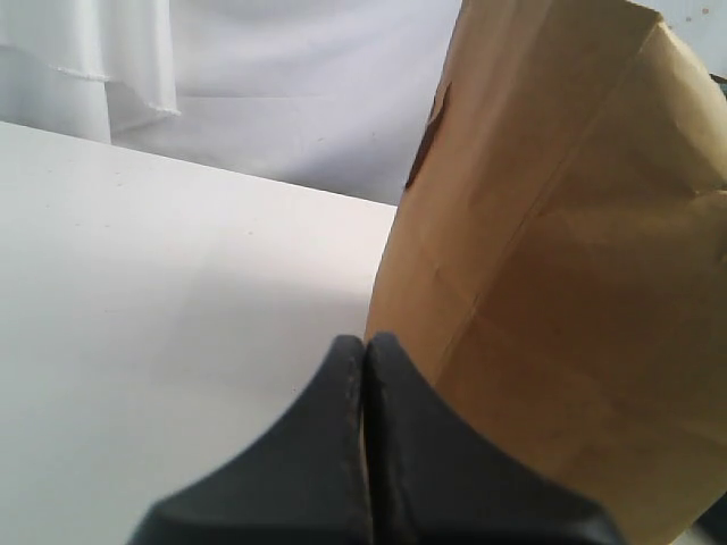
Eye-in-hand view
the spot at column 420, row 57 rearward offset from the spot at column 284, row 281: 29 cm
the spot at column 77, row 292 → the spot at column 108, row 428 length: 14 cm
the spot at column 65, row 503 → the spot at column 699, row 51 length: 86 cm
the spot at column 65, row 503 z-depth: 29 cm
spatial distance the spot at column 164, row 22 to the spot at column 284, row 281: 41 cm
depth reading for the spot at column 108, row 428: 33 cm
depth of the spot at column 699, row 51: 76 cm
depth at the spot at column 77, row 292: 43 cm
